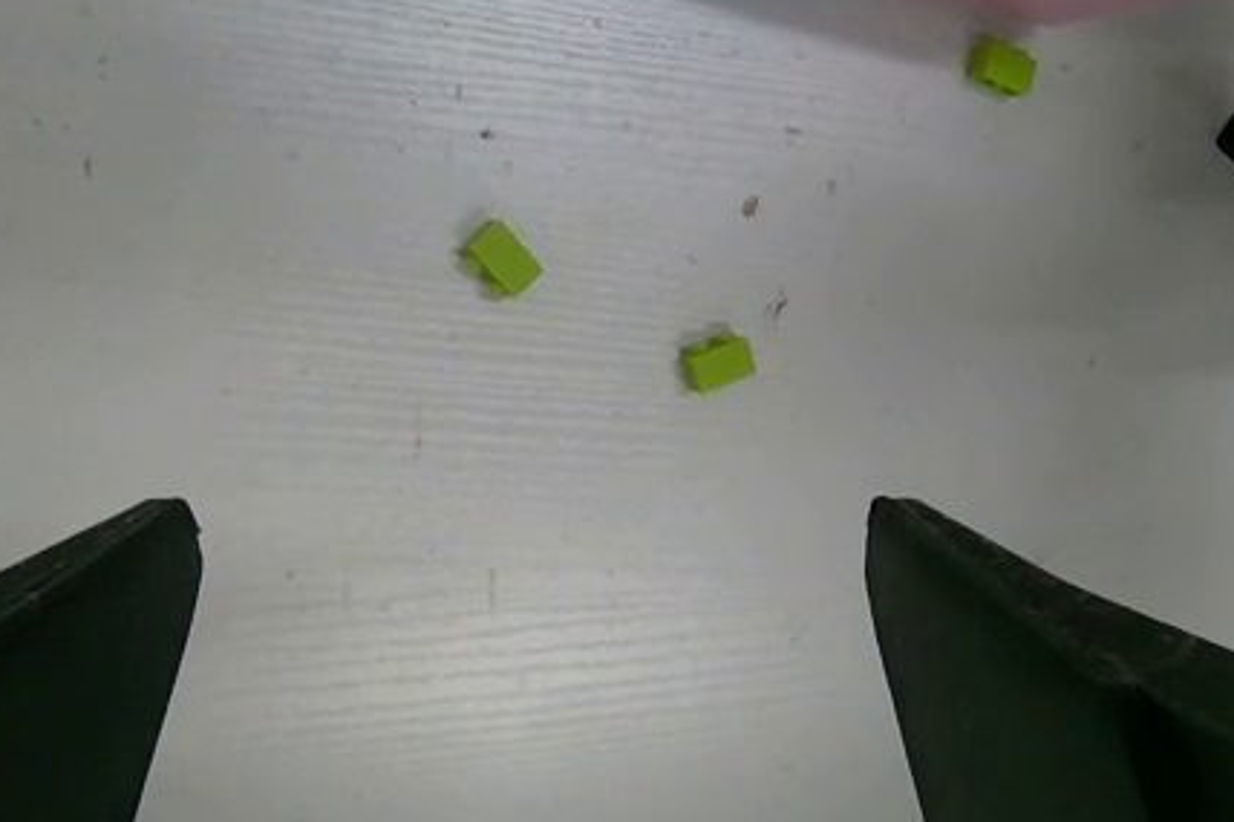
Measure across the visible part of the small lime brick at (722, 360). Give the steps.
True size ≈ 1.8 cm
Endpoints: (684, 376), (751, 349)
Size in pixels = √((751 − 684)² + (376 − 349)²) = 72 px
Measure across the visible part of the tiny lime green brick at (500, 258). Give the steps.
True size ≈ 1.7 cm
Endpoints: (475, 233), (528, 286)
Size in pixels = √((528 − 475)² + (286 − 233)²) = 75 px
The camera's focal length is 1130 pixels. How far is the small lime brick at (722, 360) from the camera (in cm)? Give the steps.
Distance = focal length × true size ÷ size in pixels = 1130 × 1.8 ÷ 72 = 28.2 cm
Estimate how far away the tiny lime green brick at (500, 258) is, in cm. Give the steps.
Distance = focal length × true size ÷ size in pixels = 1130 × 1.7 ÷ 75 = 25.6 cm
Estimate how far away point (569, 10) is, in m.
0.260
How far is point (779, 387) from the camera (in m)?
0.294
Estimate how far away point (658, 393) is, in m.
0.282
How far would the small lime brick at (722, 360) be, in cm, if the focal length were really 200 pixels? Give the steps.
Distance = focal length × true size ÷ size in pixels = 200 × 1.8 ÷ 72 = 5.0 cm
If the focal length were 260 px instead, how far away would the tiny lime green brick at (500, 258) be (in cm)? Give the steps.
Distance = focal length × true size ÷ size in pixels = 260 × 1.7 ÷ 75 = 5.9 cm
